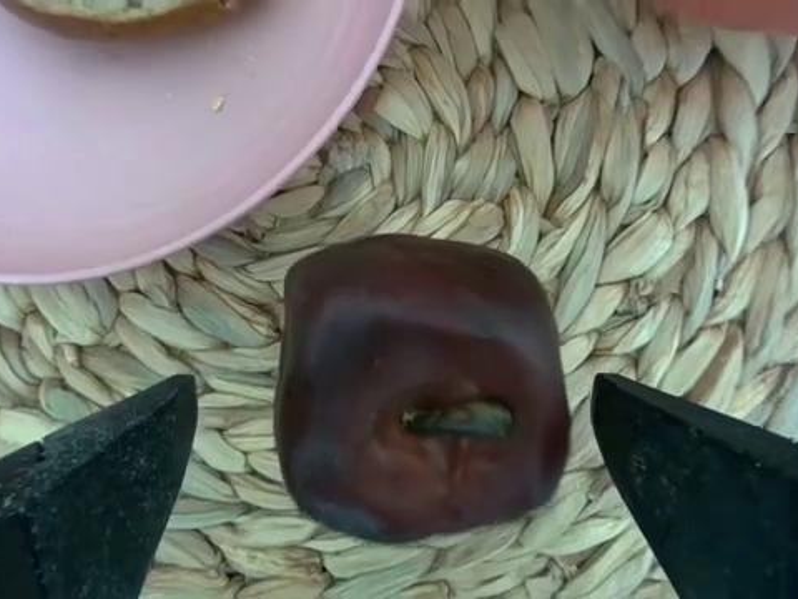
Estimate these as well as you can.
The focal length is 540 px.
Question: How far back from the lens is the pink bowl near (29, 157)? Measure in cm. Use a full sentence.
Answer: Measured from the camera, the pink bowl is 15.5 cm away.

Question: How far should you strafe to line up with the pink bowl? Measure in cm. Use a full sentence.
Answer: Centering the tool tip on the pink bowl calls for a sideways translation of 10.1 cm left.

